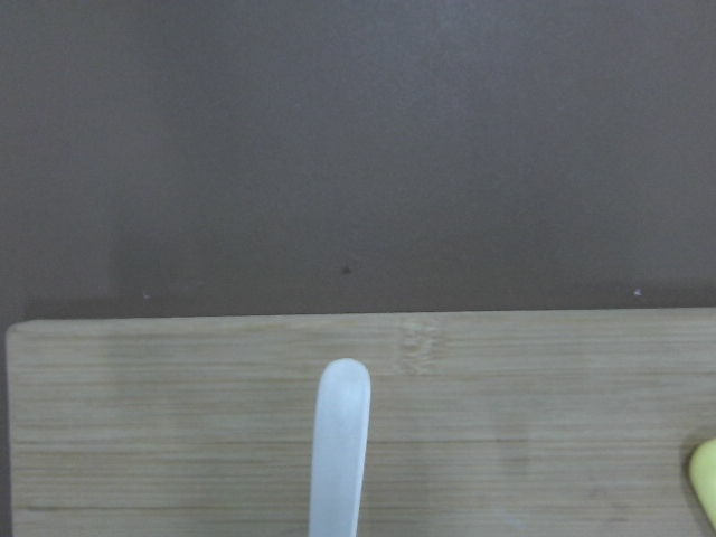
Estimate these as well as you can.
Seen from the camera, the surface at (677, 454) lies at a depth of 17.2 centimeters.
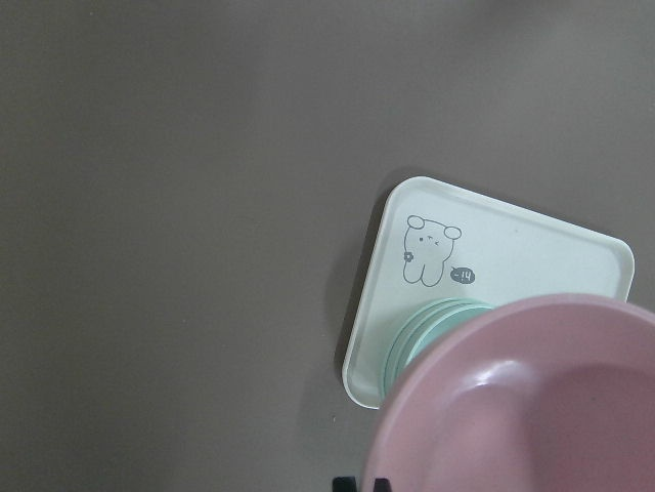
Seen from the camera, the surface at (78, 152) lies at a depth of 36.2 centimeters.
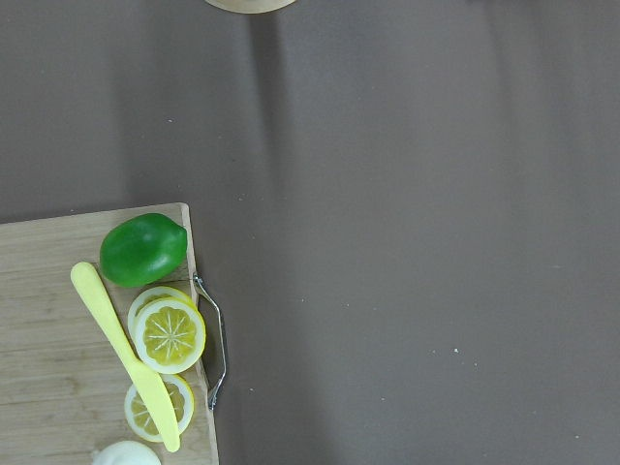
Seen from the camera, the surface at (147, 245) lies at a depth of 33.1 centimeters.
